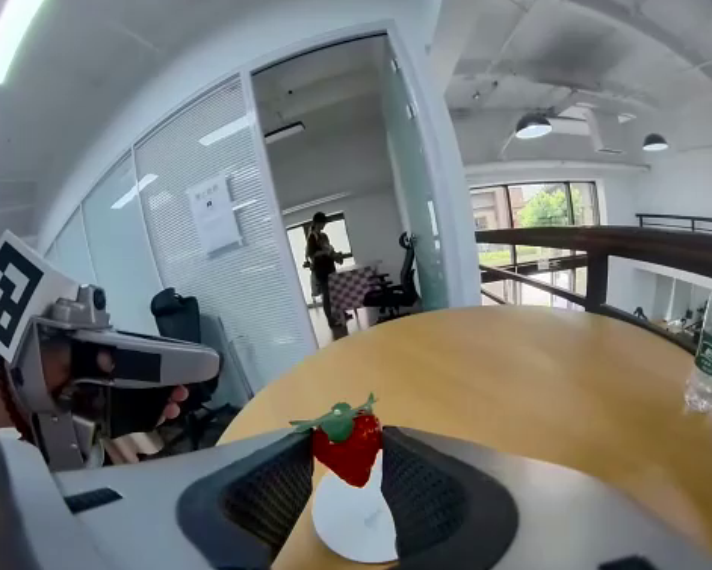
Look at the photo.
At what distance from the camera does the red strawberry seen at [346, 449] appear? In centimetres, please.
The camera is 8.6 cm from the red strawberry seen at [346, 449].

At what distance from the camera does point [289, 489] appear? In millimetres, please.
Close to 66 mm.

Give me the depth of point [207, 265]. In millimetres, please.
1384 mm from the camera.

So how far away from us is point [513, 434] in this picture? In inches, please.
It's roughly 9.4 in from the lens.

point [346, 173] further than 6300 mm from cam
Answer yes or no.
No

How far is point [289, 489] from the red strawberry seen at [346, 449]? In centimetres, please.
Close to 3.0 cm.

